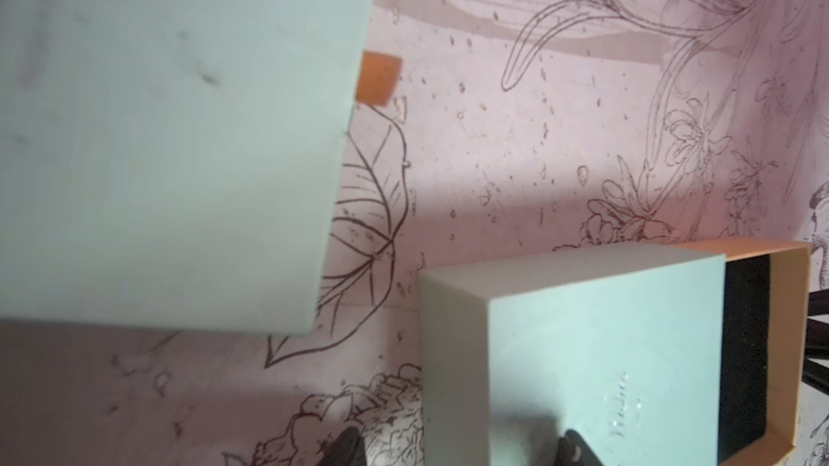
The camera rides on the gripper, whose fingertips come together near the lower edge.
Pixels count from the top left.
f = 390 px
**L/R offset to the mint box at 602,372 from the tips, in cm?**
right 4 centimetres

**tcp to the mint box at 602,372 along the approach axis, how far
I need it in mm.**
roughly 10 millimetres

